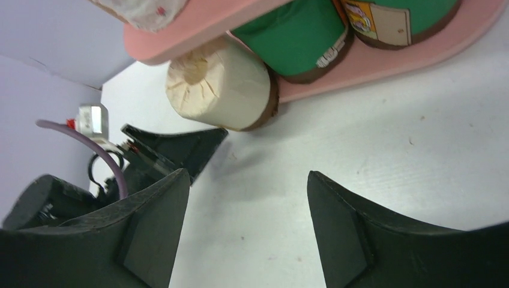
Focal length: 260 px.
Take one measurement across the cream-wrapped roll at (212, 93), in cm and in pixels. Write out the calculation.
Physical size ≈ 12.8 cm
Endpoints: (176, 111), (266, 68)
Apparent size = sqrt((266 - 176)^2 + (111 - 68)^2) = 100 px
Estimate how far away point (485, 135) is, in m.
0.247
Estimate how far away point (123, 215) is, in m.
0.082
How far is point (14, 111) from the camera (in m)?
0.663
